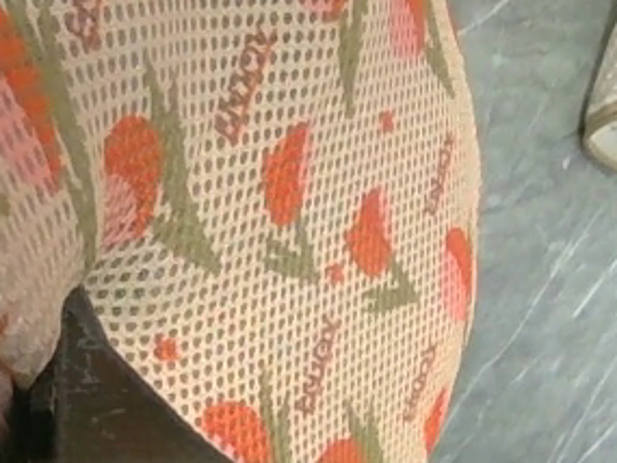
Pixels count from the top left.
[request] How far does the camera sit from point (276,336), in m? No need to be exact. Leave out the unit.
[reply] 0.20
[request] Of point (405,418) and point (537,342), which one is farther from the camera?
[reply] point (537,342)
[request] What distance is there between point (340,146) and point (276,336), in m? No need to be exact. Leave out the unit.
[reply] 0.05
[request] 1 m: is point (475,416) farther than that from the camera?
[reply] no
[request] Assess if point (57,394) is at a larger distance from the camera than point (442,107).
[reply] no
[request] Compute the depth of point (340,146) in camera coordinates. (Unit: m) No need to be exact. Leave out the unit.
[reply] 0.22
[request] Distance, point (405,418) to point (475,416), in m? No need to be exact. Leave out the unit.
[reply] 0.20
